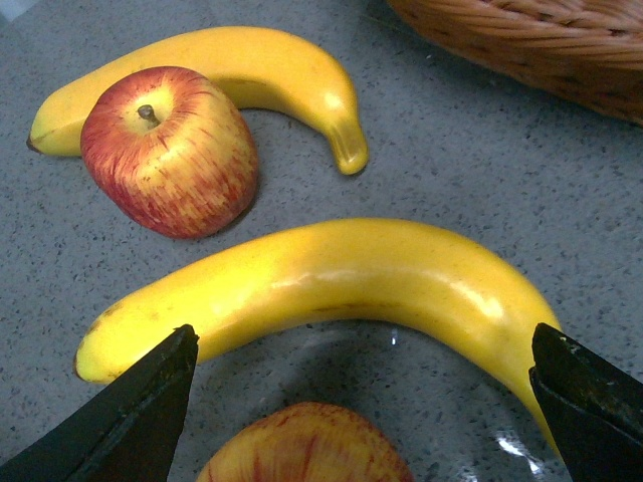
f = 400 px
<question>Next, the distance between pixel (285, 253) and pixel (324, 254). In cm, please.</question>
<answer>1.4</answer>
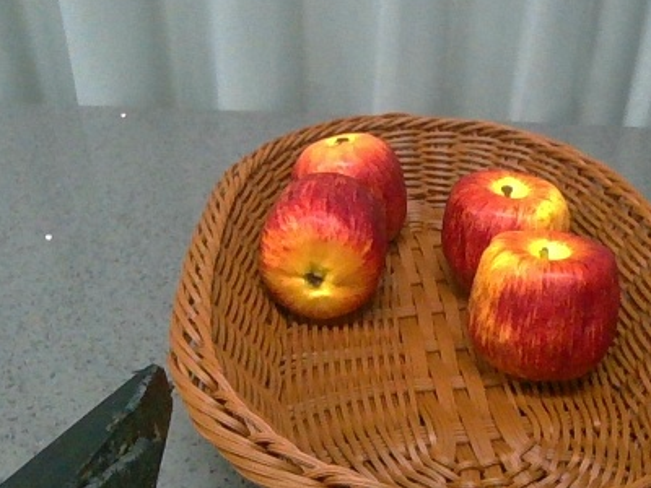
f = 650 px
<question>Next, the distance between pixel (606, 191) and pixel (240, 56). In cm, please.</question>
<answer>41.0</answer>
